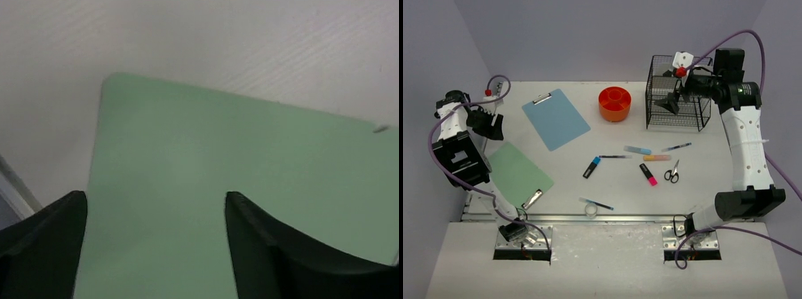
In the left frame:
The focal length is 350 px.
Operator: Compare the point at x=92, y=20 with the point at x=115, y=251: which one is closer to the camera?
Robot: the point at x=92, y=20
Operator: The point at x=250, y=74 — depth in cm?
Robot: about 24.9 centimetres
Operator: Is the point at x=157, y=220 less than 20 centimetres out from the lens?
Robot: no
